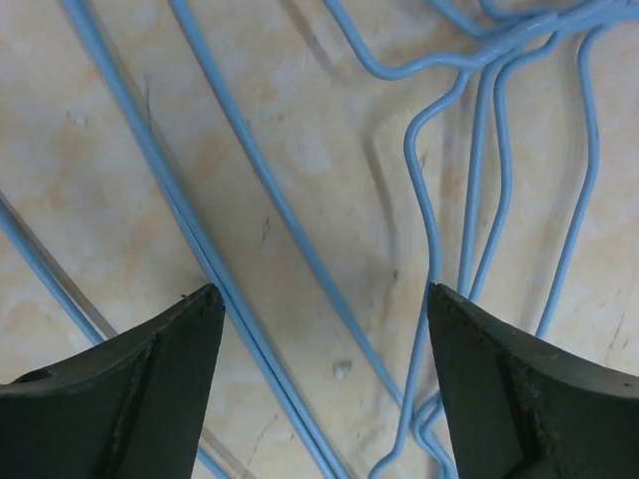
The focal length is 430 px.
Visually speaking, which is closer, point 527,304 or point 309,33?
point 309,33

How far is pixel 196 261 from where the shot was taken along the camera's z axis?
0.15 m

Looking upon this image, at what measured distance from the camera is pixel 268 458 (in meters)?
0.18

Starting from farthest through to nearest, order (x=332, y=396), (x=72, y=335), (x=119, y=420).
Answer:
(x=332, y=396), (x=72, y=335), (x=119, y=420)

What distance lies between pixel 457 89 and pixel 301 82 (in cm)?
5.6

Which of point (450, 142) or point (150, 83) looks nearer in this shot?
point (150, 83)

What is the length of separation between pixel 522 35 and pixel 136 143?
0.14 m

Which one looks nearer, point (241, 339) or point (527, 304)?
point (241, 339)

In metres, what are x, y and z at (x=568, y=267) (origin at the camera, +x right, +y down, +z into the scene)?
(0.107, 0.012, 0.183)

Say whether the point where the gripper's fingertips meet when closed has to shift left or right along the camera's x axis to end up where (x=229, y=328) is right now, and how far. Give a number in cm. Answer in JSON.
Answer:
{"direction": "left", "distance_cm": 3.5}

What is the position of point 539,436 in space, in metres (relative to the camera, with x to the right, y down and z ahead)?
(0.037, 0.033, 0.071)

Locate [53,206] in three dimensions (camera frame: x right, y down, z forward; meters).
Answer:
(-0.085, -0.011, 0.138)

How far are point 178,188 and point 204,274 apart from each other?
32 mm

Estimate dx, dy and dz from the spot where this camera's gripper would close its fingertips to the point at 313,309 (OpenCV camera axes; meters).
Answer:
(-0.004, 0.007, 0.016)

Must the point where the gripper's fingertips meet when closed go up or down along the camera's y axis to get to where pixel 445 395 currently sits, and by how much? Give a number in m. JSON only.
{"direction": "down", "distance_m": 0.026}

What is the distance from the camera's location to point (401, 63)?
0.484ft

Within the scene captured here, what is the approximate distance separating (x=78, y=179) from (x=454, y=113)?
0.13m

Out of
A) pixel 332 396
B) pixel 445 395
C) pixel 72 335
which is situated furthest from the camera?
pixel 332 396

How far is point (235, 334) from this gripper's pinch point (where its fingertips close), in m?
0.04

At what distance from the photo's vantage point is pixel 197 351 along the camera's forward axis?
11.8 cm

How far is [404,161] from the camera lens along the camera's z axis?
6.17 inches

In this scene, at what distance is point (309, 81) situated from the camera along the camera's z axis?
14.3 cm

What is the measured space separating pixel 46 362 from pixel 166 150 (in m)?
0.09

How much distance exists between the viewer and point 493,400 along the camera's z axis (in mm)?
90

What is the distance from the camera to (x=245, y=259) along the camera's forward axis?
0.15m

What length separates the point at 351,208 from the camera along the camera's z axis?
15.7 cm

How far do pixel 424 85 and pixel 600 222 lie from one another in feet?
0.32
